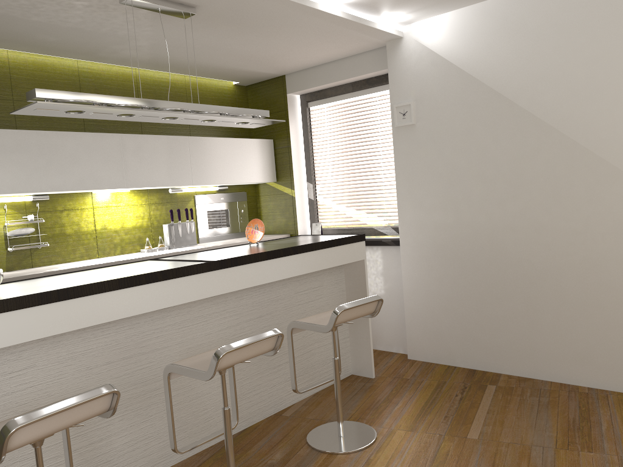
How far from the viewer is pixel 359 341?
4.26m

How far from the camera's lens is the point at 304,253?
11.9 ft

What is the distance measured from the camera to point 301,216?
18.0ft

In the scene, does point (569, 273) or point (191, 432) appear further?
point (569, 273)

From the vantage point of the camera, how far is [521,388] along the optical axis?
377cm

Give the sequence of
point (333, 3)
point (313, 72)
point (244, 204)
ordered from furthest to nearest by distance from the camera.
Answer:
point (244, 204) → point (313, 72) → point (333, 3)

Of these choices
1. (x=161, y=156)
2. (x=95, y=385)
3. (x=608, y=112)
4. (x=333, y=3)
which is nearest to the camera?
(x=95, y=385)

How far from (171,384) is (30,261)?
1748mm

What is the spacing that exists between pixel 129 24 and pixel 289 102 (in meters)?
2.09

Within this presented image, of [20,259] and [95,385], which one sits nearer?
[95,385]

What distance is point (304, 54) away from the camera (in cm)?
461

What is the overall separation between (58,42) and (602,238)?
12.9 feet

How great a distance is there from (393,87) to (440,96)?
0.44 m

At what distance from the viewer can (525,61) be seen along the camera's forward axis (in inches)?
147

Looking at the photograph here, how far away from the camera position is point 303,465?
2936 millimetres

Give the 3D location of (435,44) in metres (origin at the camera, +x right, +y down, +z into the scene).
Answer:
(0.96, -1.46, 4.16)

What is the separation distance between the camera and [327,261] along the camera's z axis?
3.80 metres

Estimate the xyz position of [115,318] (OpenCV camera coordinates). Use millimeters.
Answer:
(-940, 406, 2584)

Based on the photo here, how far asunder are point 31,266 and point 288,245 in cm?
197

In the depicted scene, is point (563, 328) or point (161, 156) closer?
point (563, 328)

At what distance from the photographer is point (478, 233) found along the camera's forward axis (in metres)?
4.09

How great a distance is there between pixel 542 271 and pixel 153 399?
107 inches

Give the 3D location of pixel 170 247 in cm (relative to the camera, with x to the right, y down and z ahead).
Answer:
(-125, 12, 478)
